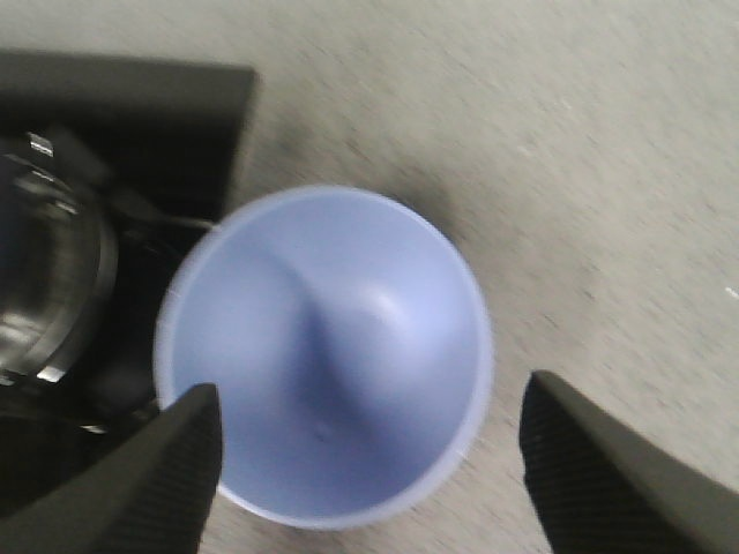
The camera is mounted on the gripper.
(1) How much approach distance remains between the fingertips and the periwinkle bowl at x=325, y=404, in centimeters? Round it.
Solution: 16 cm
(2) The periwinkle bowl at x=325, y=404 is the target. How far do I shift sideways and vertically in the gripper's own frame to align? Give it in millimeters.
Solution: 24 mm to the left, 105 mm down
